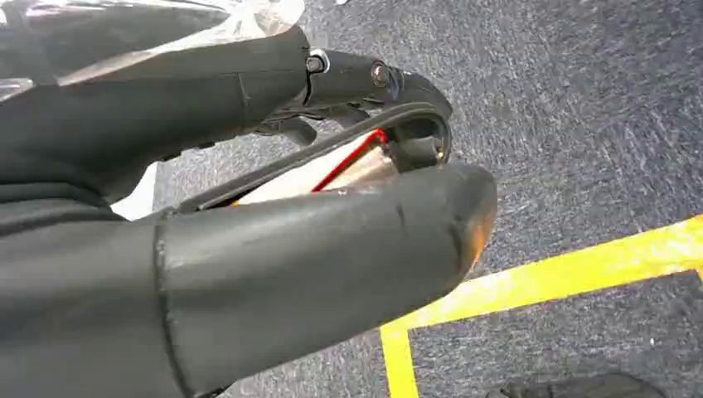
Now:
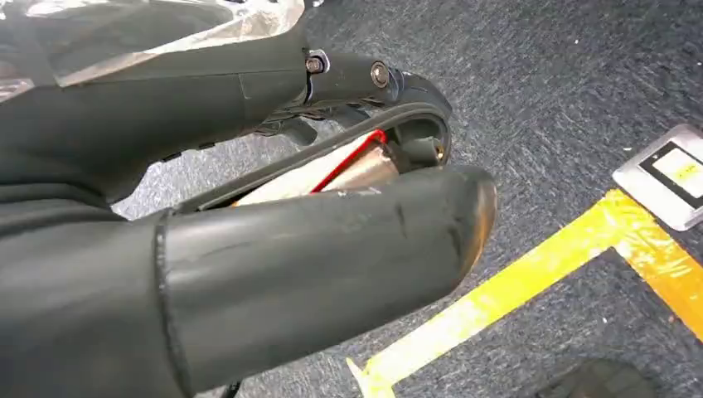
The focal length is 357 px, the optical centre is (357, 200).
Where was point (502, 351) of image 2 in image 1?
[527, 334]
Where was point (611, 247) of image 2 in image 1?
[693, 270]
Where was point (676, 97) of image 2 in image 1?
out of view
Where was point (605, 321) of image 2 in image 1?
[652, 342]
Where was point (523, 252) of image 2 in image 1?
[584, 245]
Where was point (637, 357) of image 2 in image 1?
[675, 389]
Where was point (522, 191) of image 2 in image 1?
[606, 180]
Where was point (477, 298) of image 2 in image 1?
[517, 276]
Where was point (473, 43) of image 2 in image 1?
out of view
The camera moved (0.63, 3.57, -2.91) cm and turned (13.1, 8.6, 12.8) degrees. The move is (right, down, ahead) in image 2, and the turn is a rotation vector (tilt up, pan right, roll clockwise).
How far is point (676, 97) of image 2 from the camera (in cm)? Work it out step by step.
Match in image 1: out of view, so can't triangulate
Depth by eye ~ 50.8 cm
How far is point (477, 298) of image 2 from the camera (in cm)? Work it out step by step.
Match in image 1: (517, 276)
Lens distortion: small
With the camera's turn undone = (517, 276) rotated by (-13.1, -8.6, -12.8) degrees = (486, 326)
Parallax in y = 326 - 298 = 28 px
Pixels from centre = 326 - 200 = 126 px
Depth = (focal length * move down - pixels from centre * move ahead) / parallax = (357 * 3.57 - 126 * (-2.91)) / 28 = (1274.49 - (-366.66)) / 28 = 1641.15 / 28 = 58.6 cm
